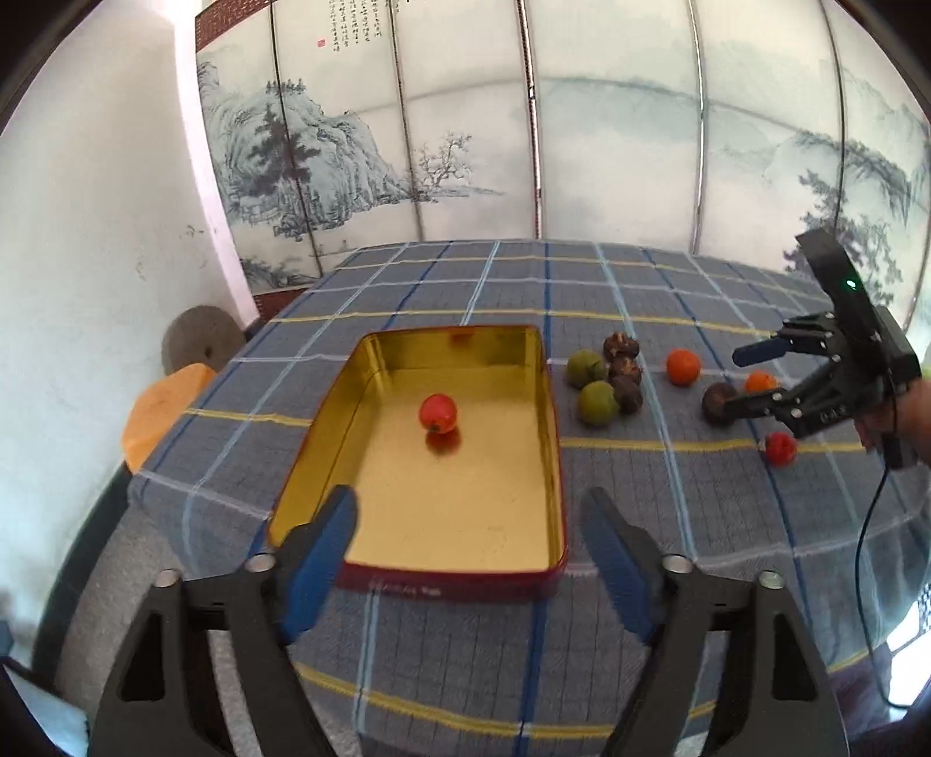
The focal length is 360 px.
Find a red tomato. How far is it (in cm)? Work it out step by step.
Pixel: (437, 411)
Edge pixels: (436, 433), (439, 394)
Size in the image = √((439 − 436)² + (433 − 394)²) = 39 px
Actual size ≈ 3.2 cm
Distance from the camera = focal length × actual size ÷ size in the image = 360 × 3.2 ÷ 39 = 29.5 cm
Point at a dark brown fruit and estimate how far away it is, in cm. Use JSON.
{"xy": [719, 392], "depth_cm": 26.9}
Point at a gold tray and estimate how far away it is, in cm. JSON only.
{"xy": [476, 508], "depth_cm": 24.4}
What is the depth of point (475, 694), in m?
0.152
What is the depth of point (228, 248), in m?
1.384
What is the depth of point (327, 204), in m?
1.211
